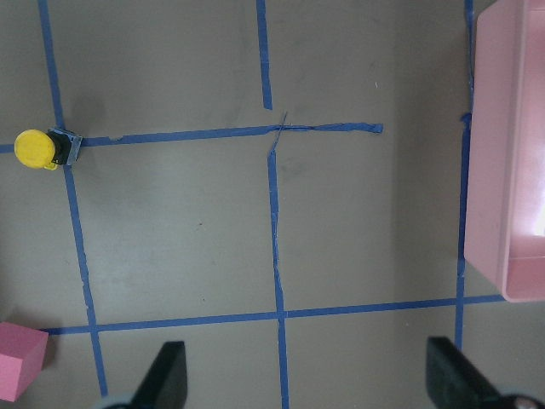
**Question:** Homework: given the wrist camera view, must the robot's hand move up or down to point directly at the pink bin at (x=506, y=195)?
**Answer:** up

**Question:** Give the lateral move that would center the gripper on the pink bin at (x=506, y=195).
**Answer:** right 0.218 m

**Question:** In the direction the gripper is pointing, how far off is the pink bin at (x=506, y=195)?
**Answer:** 0.243 m

